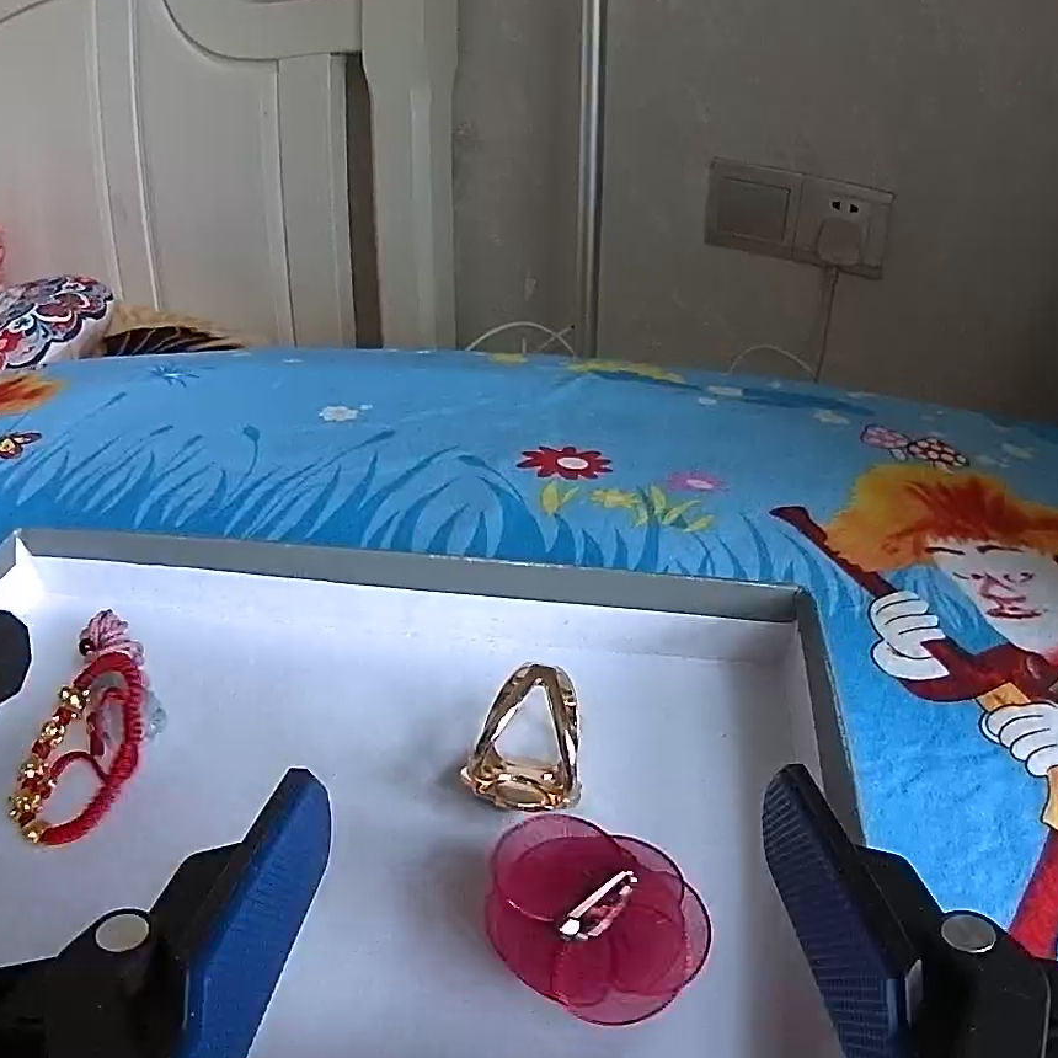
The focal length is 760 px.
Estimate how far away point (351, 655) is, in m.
0.232
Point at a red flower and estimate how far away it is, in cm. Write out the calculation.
Location: (546, 459)
Edge pixels: (518, 463), (609, 463)
Size in the image = 609 − 518 = 91 px
True size ≈ 4.2 cm
Depth = focal length × true size / size in the image = 760 × 4.2 / 91 = 35.1 cm
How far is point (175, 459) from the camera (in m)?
0.346
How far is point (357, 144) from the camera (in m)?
0.690
